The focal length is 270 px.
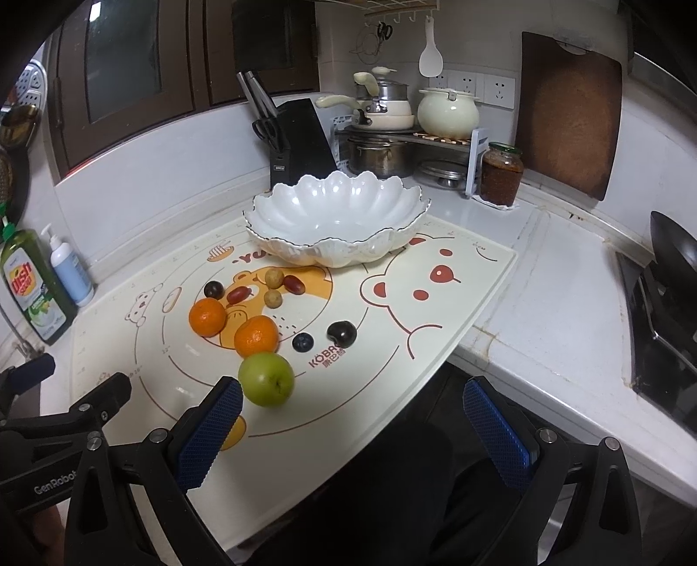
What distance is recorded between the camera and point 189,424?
0.231ft

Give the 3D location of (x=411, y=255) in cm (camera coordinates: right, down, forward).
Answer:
(8.7, -6.5, 38.9)

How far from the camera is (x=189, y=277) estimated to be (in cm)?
37.6

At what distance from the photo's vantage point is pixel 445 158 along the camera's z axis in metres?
0.68

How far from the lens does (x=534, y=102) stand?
402 mm

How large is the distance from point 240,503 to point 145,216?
1.902 ft

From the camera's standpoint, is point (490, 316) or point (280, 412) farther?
point (490, 316)

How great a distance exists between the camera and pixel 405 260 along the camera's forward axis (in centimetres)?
37.9

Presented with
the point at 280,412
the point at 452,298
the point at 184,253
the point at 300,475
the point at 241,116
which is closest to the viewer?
the point at 300,475

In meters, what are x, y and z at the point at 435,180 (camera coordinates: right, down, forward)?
(0.229, -0.329, 0.666)

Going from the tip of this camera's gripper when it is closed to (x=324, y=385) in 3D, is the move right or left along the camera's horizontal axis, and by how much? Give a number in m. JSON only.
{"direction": "left", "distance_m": 0.027}

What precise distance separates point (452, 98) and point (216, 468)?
75.0 centimetres

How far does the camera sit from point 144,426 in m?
0.19

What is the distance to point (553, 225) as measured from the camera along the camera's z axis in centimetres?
48.6

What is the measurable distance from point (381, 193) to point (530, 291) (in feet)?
1.02

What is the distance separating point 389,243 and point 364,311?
0.289 feet

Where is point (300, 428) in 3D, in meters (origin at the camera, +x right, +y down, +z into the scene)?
(-0.044, 0.110, 0.207)

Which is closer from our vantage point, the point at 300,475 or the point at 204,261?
the point at 300,475

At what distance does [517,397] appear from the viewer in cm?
23.9

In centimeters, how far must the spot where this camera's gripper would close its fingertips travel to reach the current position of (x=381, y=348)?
14.2

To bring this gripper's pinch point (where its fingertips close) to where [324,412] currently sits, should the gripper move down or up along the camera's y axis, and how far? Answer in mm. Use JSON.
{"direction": "down", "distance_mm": 62}

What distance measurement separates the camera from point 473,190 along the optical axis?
550mm

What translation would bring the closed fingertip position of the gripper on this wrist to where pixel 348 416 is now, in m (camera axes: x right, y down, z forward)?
(-0.005, 0.063, 0.085)

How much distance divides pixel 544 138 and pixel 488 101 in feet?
0.59

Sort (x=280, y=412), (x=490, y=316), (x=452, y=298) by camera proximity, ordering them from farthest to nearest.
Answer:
1. (x=452, y=298)
2. (x=490, y=316)
3. (x=280, y=412)

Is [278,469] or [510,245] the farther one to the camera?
[510,245]

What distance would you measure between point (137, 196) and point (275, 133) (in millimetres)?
335
